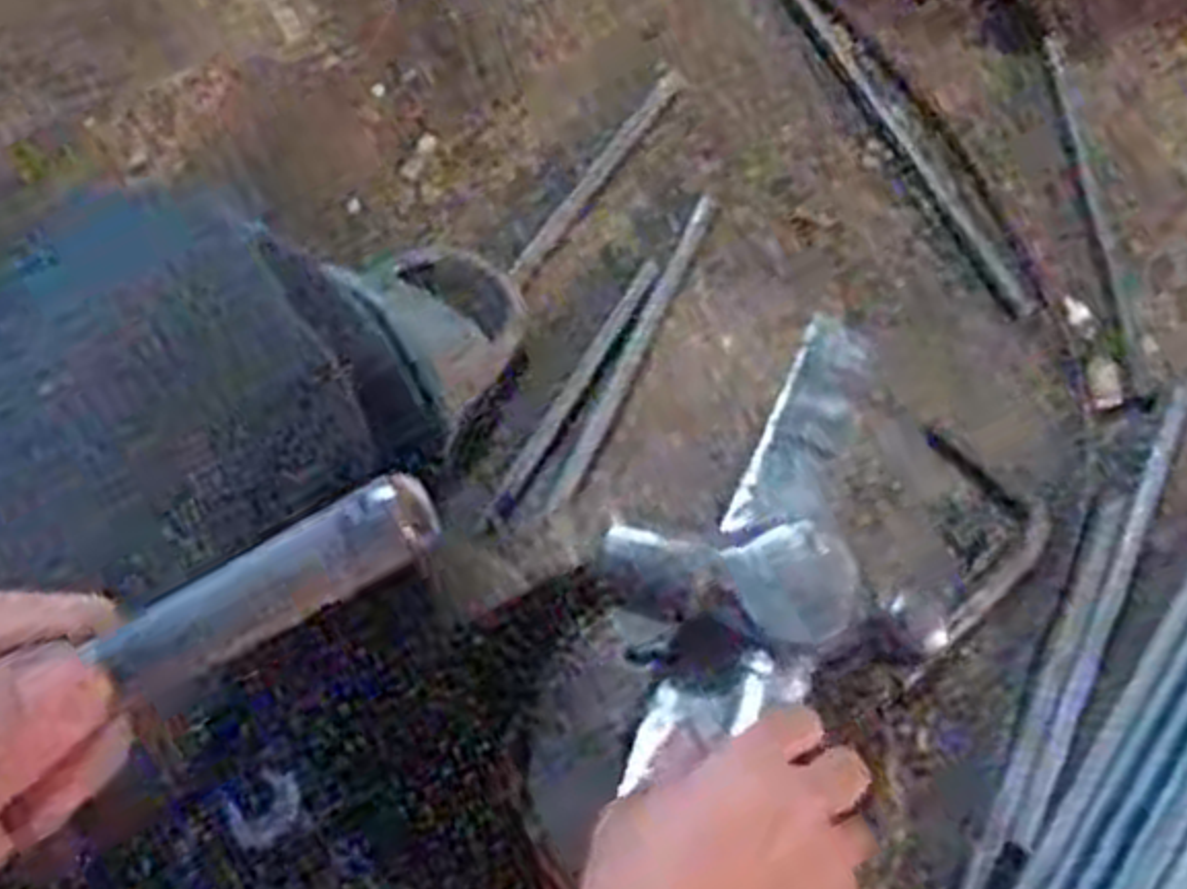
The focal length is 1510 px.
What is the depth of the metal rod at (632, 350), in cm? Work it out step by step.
Edge pixels: (715, 202), (545, 514)
Real size ≈ 24.6 cm
Apparent size = √((715 - 545)² + (514 - 202)²) = 355 px
Distance = focal length · real size / apparent size = 1510 · 24.6 / 355 = 104.6 cm
